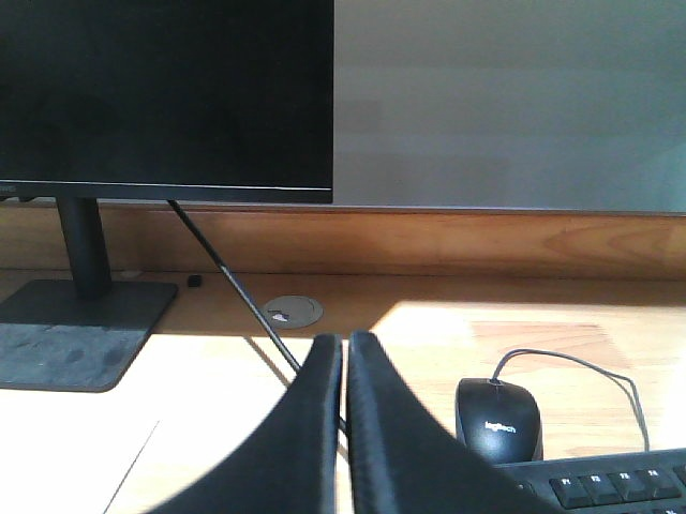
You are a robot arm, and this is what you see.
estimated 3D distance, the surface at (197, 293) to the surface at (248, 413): 22 cm
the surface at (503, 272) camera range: 64 cm
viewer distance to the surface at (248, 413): 42 cm
